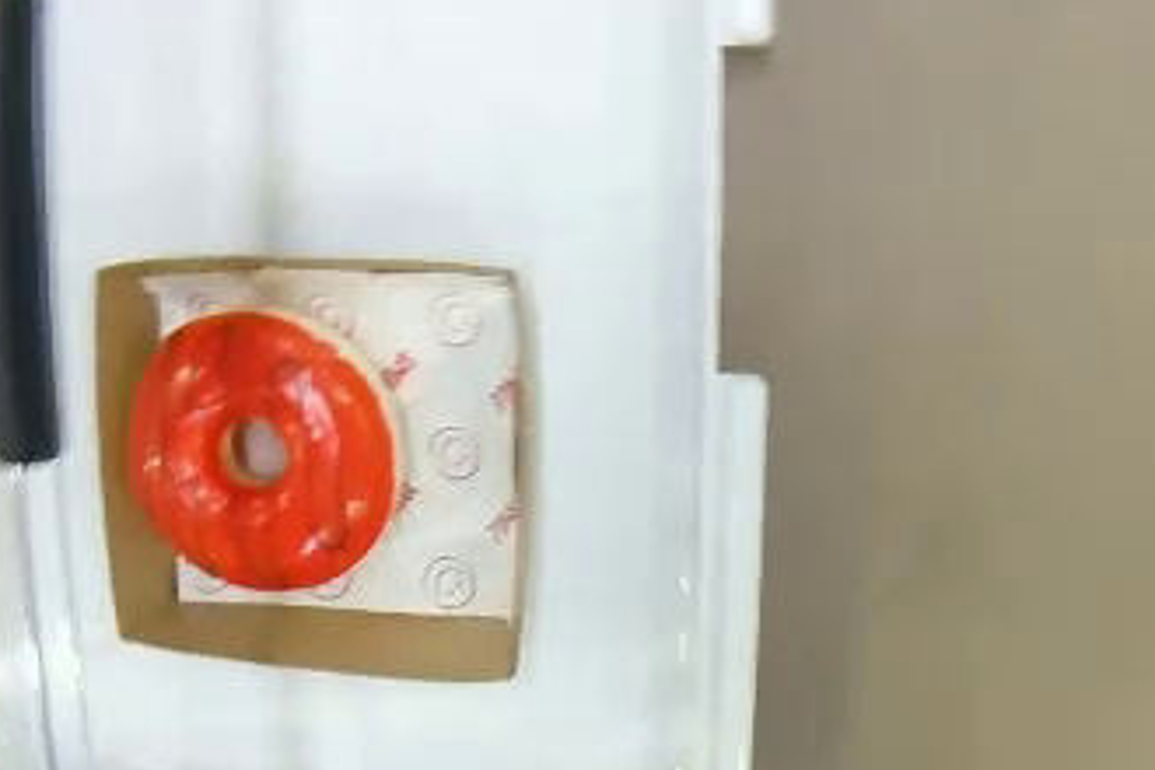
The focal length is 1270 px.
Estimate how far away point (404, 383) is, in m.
0.412
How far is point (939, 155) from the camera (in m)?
0.380
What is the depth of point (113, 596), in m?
0.416
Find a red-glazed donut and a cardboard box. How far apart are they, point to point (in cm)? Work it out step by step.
Red-glazed donut: at (292, 526), depth: about 39.4 cm
Cardboard box: at (362, 642), depth: about 41.6 cm
Gap in the image plane: about 4.3 cm
Depth gap = 41.6 - 39.4 = 2.2 cm
Distance = sqrt(gap in the image plane^2 + depth gap^2) = sqrt(4.3^2 + 2.2^2) = 4.8 cm
